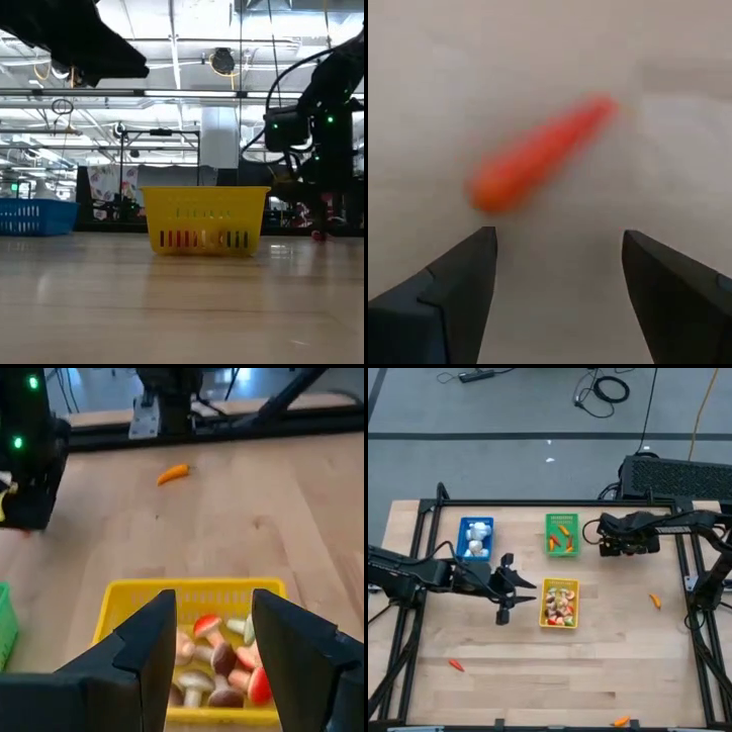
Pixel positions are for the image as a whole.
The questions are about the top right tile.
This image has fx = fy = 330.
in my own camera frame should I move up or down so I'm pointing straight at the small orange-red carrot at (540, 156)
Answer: Up.
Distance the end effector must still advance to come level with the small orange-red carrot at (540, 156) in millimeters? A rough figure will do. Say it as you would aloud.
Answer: Ten millimetres.
